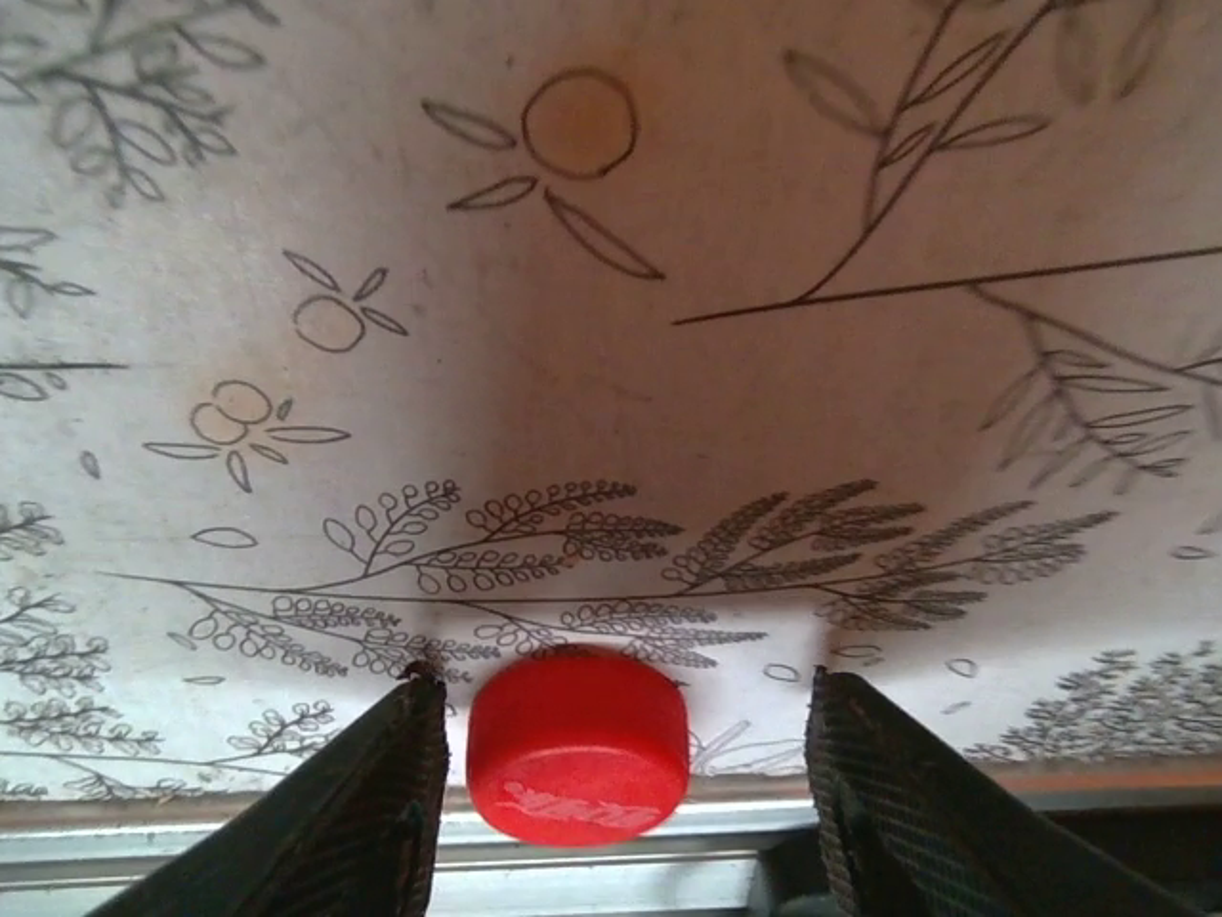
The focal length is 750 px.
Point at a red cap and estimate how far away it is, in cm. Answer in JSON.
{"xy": [579, 746], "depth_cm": 8.9}
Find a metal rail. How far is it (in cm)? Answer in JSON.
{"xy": [592, 885], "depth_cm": 13.2}
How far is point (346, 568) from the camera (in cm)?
8.3
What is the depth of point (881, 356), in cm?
6.8
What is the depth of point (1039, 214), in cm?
6.1
